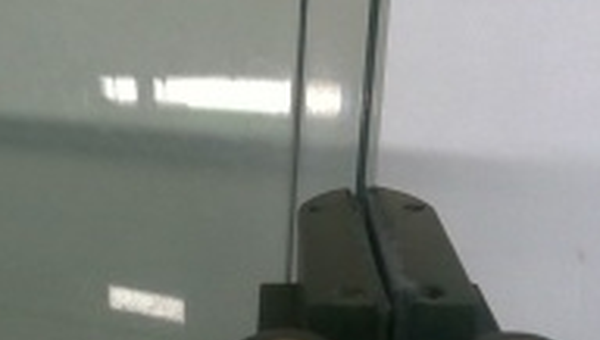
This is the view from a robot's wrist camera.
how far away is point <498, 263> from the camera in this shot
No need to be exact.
About 17cm
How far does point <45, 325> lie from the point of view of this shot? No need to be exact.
About 19cm
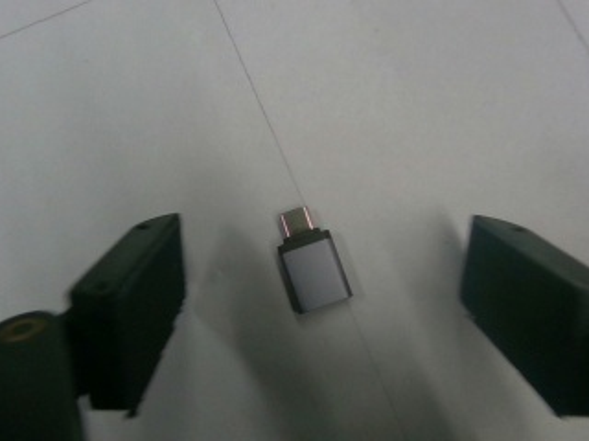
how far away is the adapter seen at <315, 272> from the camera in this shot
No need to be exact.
About 10cm
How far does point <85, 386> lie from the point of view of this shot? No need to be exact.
About 6cm
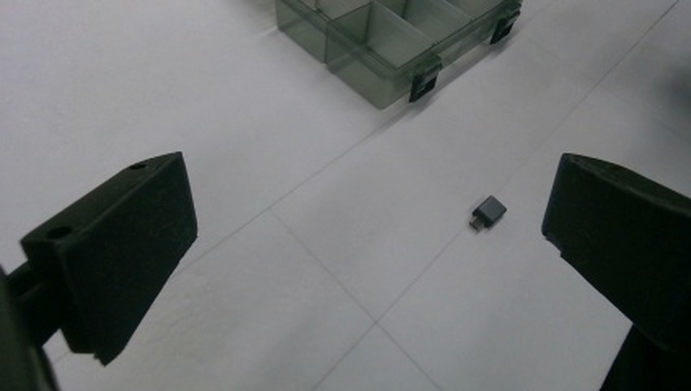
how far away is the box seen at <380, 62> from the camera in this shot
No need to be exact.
About 23cm
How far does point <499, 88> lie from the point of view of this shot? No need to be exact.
About 30cm
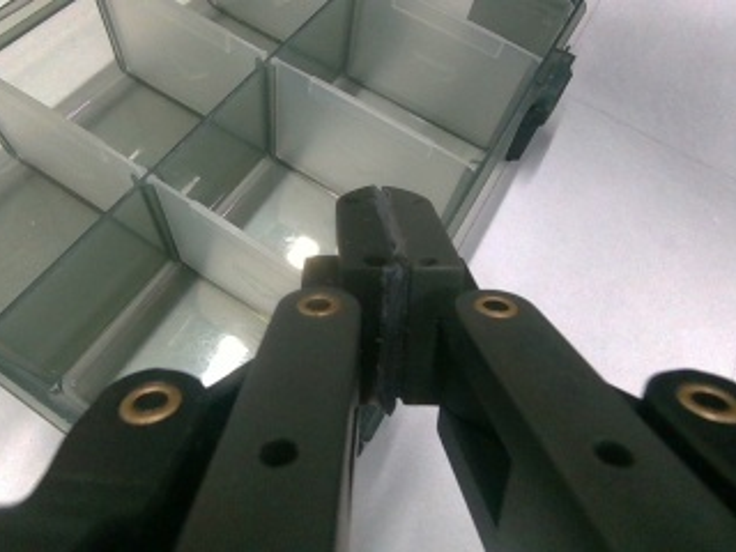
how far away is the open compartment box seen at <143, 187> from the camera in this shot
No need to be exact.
About 11cm
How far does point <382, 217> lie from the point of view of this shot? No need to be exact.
About 10cm
